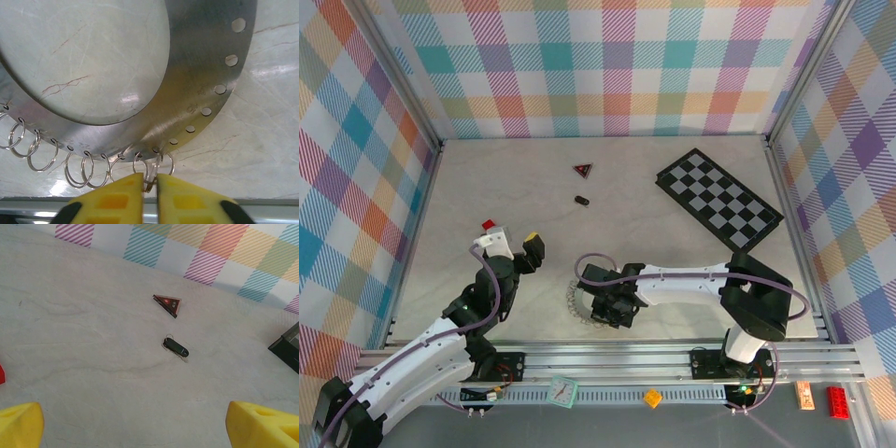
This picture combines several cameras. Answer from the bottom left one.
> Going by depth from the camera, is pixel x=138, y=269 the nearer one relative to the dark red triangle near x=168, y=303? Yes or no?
no
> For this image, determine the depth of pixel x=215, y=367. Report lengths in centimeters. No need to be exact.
41 centimeters.
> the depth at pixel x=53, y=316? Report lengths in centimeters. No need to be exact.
Around 34 centimeters.
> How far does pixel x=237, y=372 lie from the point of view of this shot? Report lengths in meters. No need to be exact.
That's 0.42 meters.
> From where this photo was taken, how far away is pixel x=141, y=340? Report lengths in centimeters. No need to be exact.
Around 38 centimeters.
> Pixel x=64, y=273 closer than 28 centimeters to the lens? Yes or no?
no
